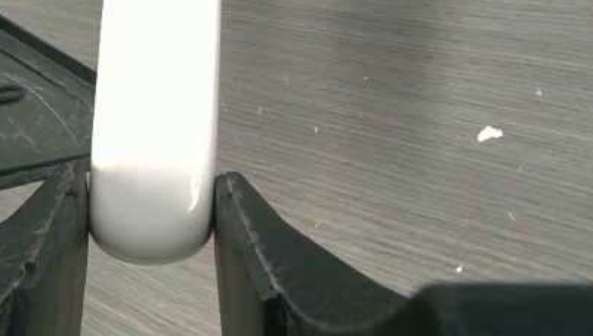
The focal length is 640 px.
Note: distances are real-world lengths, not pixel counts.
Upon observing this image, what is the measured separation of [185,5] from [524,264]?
22.3 cm

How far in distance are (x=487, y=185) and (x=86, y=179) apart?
0.221m

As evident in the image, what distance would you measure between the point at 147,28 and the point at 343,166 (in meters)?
0.215

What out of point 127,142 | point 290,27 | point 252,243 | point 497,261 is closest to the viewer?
point 252,243

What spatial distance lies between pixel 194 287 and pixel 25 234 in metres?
0.284

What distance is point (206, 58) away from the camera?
13.6 cm

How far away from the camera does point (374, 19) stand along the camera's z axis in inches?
13.11

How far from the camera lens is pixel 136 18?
0.132m

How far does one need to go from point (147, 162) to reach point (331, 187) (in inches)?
8.51

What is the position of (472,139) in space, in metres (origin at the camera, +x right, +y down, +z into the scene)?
(0.079, -0.014, 0.315)

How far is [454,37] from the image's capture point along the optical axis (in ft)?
1.043

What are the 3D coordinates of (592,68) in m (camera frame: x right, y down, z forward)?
(0.123, -0.043, 0.297)

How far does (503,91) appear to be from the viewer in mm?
310

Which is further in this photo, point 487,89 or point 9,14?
point 9,14

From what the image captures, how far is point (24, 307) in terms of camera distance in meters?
0.075

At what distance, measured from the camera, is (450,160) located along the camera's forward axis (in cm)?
31.9

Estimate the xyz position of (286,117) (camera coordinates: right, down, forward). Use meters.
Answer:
(-0.007, -0.027, 0.352)

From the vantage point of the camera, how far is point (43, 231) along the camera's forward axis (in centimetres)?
9.8

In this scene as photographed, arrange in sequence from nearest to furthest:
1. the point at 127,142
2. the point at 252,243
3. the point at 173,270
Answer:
the point at 252,243, the point at 127,142, the point at 173,270

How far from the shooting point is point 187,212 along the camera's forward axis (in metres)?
0.132

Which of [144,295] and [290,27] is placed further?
[144,295]

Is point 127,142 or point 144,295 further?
point 144,295

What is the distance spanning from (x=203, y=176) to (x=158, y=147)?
1.1 cm
